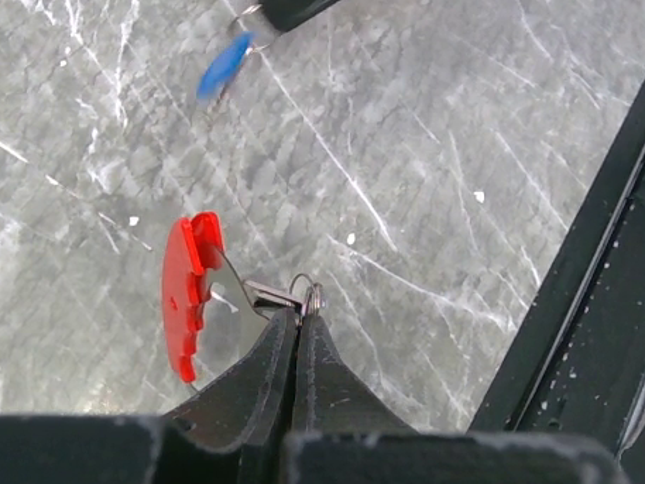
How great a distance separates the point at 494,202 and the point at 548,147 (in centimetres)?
7.3

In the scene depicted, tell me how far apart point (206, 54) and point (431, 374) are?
27.3 centimetres

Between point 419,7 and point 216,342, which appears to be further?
point 419,7

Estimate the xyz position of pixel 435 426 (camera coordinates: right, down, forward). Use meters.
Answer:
(0.073, 0.120, 0.354)

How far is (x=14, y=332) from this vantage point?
0.32 meters

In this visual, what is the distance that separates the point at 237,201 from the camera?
1.217 feet

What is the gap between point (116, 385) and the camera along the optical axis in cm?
32.1

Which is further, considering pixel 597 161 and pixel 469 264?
pixel 597 161

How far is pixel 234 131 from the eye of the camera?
0.39m

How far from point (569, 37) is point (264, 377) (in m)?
0.48

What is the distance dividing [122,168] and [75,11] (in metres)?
0.12

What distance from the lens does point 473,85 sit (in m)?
0.44

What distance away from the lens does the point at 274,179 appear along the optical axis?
14.99 inches

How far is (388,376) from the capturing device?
357 mm

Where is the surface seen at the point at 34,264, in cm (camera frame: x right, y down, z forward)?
(-17.4, 1.4, 33.2)

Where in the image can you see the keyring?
[182, 292]

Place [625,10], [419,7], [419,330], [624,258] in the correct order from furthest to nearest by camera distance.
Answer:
[625,10] → [419,7] → [624,258] → [419,330]

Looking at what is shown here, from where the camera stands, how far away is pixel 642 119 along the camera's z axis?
472 mm
